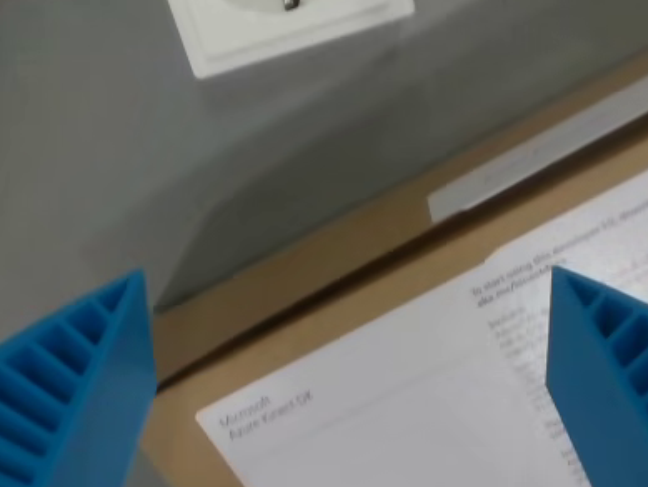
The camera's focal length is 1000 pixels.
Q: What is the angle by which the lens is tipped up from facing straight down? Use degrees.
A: 22
